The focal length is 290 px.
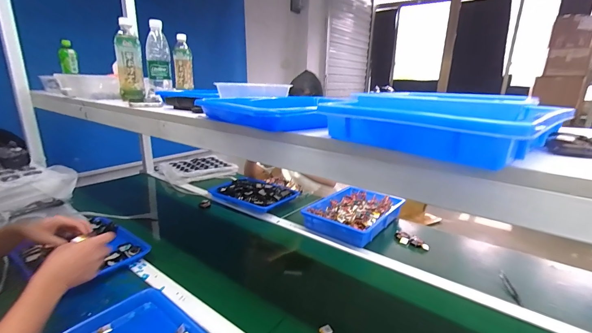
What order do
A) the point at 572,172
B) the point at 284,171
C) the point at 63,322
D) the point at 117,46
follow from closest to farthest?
the point at 572,172 < the point at 63,322 < the point at 117,46 < the point at 284,171

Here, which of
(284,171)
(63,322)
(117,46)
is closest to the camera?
(63,322)

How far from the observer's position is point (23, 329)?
0.468 meters

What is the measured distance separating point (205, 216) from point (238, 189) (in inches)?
6.68

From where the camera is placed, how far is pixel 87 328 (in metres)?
0.565

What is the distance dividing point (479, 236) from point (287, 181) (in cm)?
185.7

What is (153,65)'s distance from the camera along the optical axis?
833 mm

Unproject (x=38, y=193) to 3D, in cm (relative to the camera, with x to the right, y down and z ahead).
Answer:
(-72.1, 7.7, 82.1)

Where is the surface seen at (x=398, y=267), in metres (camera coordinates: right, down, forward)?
(0.282, 0.277, 0.804)

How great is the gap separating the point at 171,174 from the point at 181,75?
21.34 inches

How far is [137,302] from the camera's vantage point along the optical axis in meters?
0.628

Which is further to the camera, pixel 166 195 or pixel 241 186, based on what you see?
pixel 166 195

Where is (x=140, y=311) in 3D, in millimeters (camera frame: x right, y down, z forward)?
(-328, 306, 619)

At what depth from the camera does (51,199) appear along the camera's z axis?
0.858 meters

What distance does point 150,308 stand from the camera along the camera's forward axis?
2.042ft

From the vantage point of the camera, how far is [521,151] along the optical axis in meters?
0.259

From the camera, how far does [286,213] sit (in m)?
1.125

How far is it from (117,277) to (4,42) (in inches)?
33.30

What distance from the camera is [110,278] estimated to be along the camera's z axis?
2.326 feet

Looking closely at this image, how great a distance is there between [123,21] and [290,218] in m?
0.781

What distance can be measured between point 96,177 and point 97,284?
1183mm

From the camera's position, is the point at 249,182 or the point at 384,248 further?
the point at 249,182
